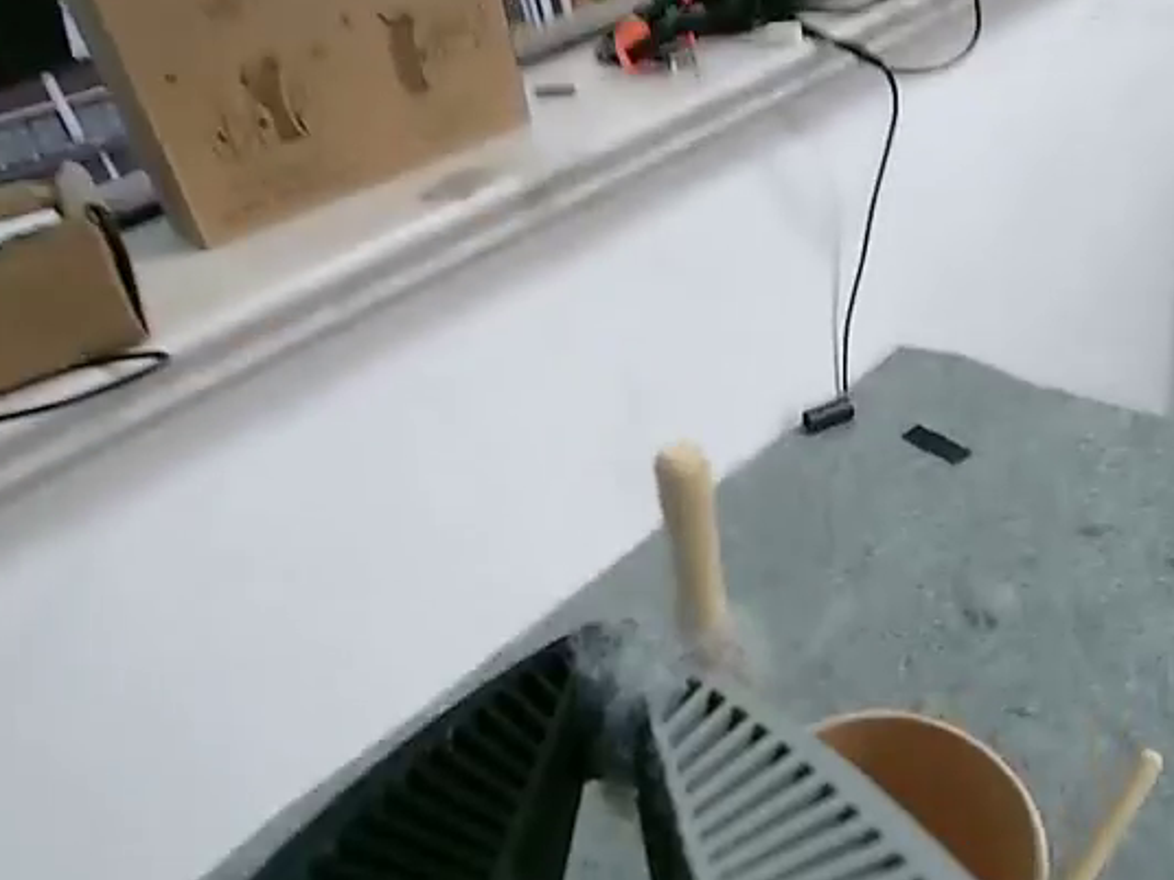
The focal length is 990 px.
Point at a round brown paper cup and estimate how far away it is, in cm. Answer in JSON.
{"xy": [949, 780], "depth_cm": 27.4}
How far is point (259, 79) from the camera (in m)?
0.431
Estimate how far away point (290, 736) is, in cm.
50.0
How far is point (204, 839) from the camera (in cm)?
48.6
